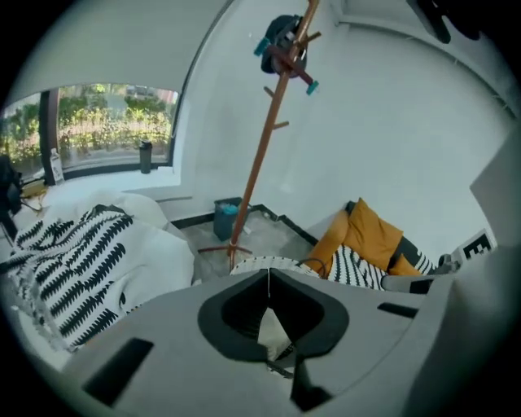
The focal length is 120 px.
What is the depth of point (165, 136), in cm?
65.6
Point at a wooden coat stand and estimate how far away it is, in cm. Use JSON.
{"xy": [278, 96], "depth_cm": 32.3}
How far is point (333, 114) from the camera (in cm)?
89.2
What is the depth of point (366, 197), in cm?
90.3
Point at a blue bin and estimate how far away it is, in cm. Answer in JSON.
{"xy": [223, 221], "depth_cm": 82.8}
